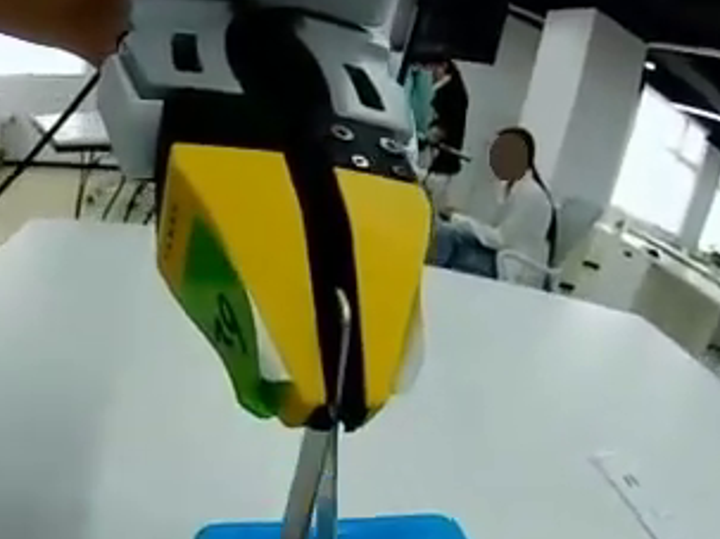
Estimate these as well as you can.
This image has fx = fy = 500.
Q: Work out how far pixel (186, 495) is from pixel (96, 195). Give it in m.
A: 3.413m
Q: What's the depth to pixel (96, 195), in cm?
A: 312.2cm
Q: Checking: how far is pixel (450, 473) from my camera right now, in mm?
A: 325mm
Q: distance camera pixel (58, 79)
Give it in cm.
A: 351.0cm
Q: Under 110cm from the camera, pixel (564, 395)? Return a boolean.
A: true
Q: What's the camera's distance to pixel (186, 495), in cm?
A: 24.2cm
